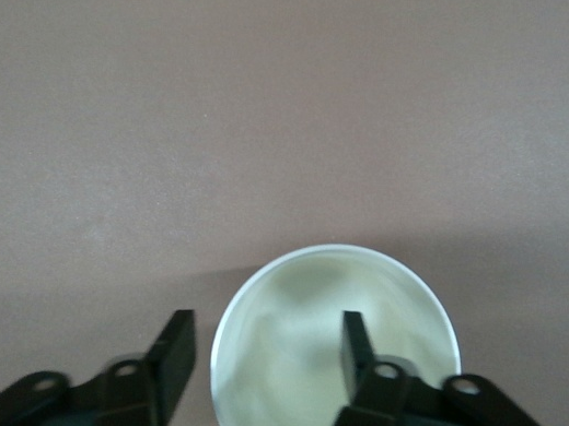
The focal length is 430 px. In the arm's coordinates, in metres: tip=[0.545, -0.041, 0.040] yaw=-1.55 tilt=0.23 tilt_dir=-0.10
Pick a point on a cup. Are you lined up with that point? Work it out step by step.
Cup: pixel (279, 390)
Spot straight below the gripper: (269, 333)
Offset right in the picture ≈ 0.004 m
Offset up in the picture ≈ -0.025 m
Picture right, in the arm's axes = (cos(yaw), sin(yaw)) = (cos(-1.55), sin(-1.55)) = (0.021, -1.000)
Picture up, in the arm's axes = (-sin(yaw), cos(yaw)) = (1.000, 0.021)
Move = offset right × picture right + offset up × picture up = 0.004 × (0.021, -1.000) + (-0.025) × (1.000, 0.021) = (-0.025, -0.005) m
Goal = tip + move = (0.545, -0.041) + (-0.025, -0.005) = (0.520, -0.046) m
Length of the move = √((-0.025)² + (-0.005)²) = 0.025 m
Lined up (within 0.02 m)? 0.025 ≥ 0.02, so no
